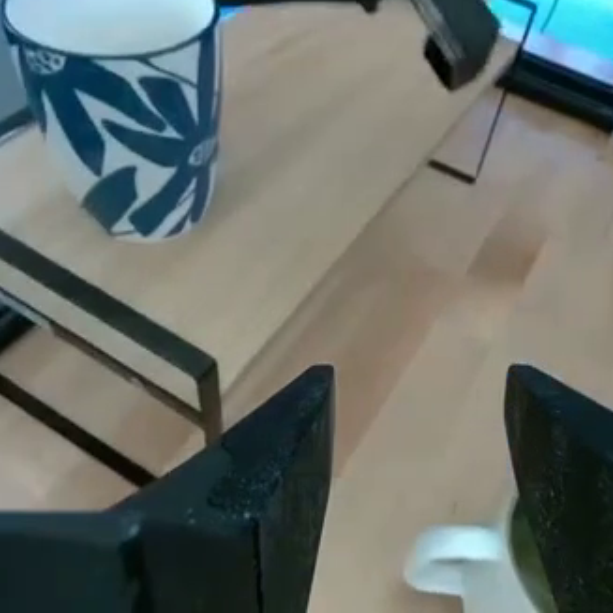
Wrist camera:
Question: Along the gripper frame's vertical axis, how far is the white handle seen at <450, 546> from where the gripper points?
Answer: 16.9 centimeters down

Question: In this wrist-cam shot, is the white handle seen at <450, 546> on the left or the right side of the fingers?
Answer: right

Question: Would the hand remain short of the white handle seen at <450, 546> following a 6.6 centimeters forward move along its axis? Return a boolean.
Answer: True

